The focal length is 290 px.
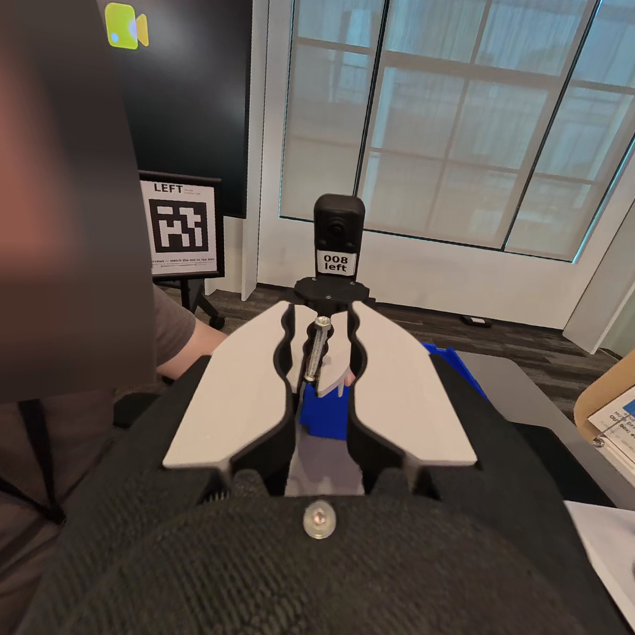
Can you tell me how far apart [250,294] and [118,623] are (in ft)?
9.772

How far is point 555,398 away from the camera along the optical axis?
76.33 inches

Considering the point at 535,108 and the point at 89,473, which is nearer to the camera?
the point at 89,473

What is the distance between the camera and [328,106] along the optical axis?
2.495 m

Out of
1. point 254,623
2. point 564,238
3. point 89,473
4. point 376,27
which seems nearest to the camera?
point 254,623

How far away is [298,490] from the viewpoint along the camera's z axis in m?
0.390

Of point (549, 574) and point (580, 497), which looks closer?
point (549, 574)

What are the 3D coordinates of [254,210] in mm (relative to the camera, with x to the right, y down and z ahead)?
(-573, -976, 2640)

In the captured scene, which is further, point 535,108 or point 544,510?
point 535,108

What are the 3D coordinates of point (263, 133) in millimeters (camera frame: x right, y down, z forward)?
(-471, -1623, 2548)

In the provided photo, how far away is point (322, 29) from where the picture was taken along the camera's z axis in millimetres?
2299

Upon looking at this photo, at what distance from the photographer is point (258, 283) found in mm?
3122

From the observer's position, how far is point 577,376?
226.3 centimetres

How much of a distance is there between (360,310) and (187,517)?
0.089 m

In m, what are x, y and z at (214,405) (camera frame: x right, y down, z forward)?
(-0.028, 0.024, 0.077)

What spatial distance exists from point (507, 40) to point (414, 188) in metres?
1.202

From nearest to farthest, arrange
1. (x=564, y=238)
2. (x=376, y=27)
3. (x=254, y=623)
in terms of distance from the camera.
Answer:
(x=254, y=623) < (x=376, y=27) < (x=564, y=238)

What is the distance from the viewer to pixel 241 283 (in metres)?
2.687

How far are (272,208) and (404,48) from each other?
1.656 metres

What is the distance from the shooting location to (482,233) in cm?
280.3

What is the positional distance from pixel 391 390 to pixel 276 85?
3054mm

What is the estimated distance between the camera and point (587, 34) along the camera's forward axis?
85.41 inches

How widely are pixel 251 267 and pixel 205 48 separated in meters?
1.780
